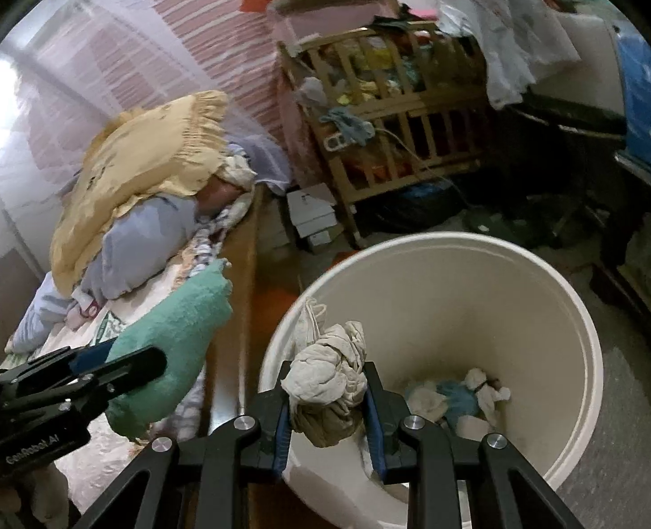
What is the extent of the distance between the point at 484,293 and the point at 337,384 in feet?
0.775

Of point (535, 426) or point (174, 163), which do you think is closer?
point (535, 426)

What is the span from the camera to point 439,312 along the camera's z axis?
11.91 inches

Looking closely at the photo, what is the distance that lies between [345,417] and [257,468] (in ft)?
0.140

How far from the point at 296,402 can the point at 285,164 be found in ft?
2.597

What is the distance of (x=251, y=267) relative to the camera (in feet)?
1.197

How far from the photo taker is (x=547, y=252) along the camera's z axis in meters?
0.739

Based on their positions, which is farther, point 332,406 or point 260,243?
point 260,243

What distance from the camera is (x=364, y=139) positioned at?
33.50 inches

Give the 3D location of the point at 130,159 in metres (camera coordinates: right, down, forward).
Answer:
(-0.402, -0.236, 0.442)

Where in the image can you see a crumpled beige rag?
[329,376]

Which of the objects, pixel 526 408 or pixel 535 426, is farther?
pixel 526 408

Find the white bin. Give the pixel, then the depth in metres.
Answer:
(543, 269), 0.180 metres

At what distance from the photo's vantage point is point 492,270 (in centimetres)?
23.7

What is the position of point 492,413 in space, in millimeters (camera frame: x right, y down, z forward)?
(230, 193, 284)

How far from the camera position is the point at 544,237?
2.485 feet

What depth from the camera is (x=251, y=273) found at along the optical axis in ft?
1.158

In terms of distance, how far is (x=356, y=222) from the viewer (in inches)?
43.31

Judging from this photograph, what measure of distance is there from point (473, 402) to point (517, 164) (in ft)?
3.132
